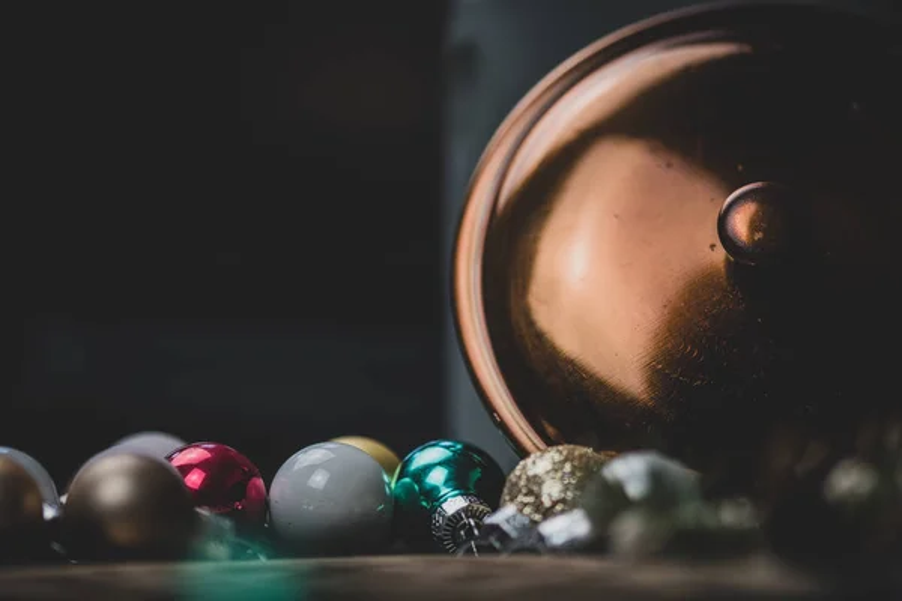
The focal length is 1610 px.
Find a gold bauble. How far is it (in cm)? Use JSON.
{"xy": [373, 451], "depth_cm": 49.6}
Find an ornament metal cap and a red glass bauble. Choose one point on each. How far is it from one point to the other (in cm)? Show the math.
Ornament metal cap: at (459, 522), depth ≈ 43.1 cm
Red glass bauble: at (223, 481), depth ≈ 42.1 cm
Difference in the image plane ≈ 6.3 cm
Depth difference = 43.1 - 42.1 = 1.0 cm
Straight-line distance = √(difference in the image plane² + depth difference²) = √(6.3² + 1.0²) = 6.4 cm
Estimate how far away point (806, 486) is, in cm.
36.5
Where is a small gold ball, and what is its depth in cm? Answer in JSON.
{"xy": [550, 480], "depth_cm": 40.4}
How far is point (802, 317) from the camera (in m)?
0.46
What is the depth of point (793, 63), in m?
0.48
